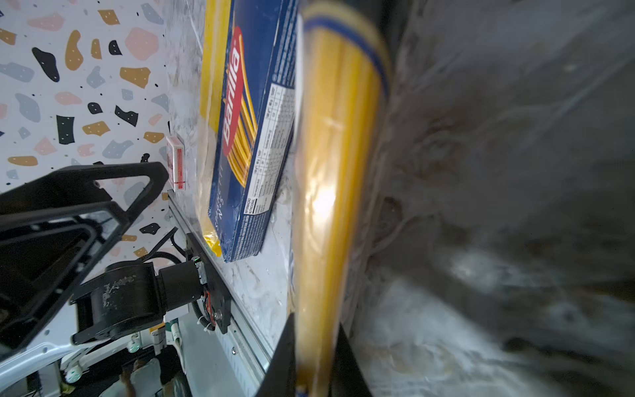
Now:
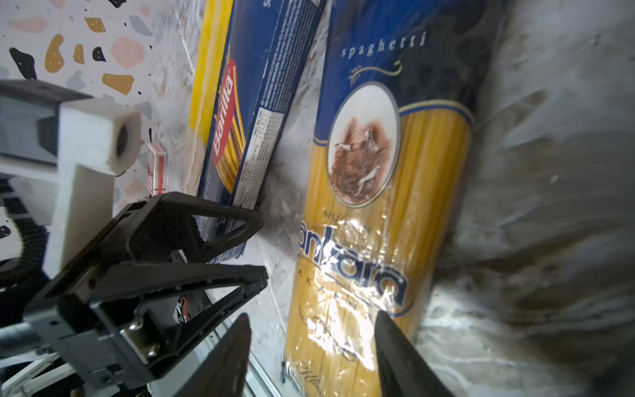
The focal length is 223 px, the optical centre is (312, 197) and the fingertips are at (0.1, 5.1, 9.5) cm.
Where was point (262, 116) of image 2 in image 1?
[274, 95]
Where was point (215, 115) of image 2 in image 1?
[224, 99]
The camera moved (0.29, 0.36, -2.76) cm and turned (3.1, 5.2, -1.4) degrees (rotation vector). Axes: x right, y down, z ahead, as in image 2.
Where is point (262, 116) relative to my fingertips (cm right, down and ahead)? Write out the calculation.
Match in image 1: (274, 95)
Lens distortion: small
Without the rotation = (274, 95) rotated by (-3.1, -5.2, 1.4) degrees = (256, 106)
Shift in y = 106 - 116 = -10 px
Pixels from centre = 106 - 197 = -91 px
Depth = (focal length · move down - pixels from centre · move ahead) / shift = (223 · 0.36 - (-91) · (-2.76)) / (-10) = (80.28 - 251.16) / (-10) = -170.88 / (-10) = 17.1 cm
Right of the camera ≈ -3.9 cm
Down from the camera ≈ -5.8 cm
Offset = (right, down, depth) - fingertips = (-3.9, -5.8, 17.1) - (0.1, 5.1, 9.5) = (-4.0, -10.9, 7.6) cm
If I closed now, would that point be between the fingertips? no
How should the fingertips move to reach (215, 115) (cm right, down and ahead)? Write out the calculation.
Match in image 1: (224, 99)
Lens distortion: small
Without the rotation = (224, 99) rotated by (-3.1, -5.2, 1.4) degrees = (204, 107)
Shift in x = 204 - 215 = -11 px
Pixels from centre = 204 - 312 = -108 px
Depth = (focal length · move right - pixels from centre · move ahead) / shift = (223 · 0.29 - (-108) · (-2.76)) / (-11) = (64.67 - 298.08) / (-11) = -233.41 / (-11) = 21.2 cm
Right of the camera ≈ -9.2 cm
Down from the camera ≈ -7.2 cm
Offset = (right, down, depth) - fingertips = (-9.2, -7.2, 21.2) - (0.1, 5.1, 9.5) = (-9.3, -12.3, 11.7) cm
If I closed now, would that point be between the fingertips? no
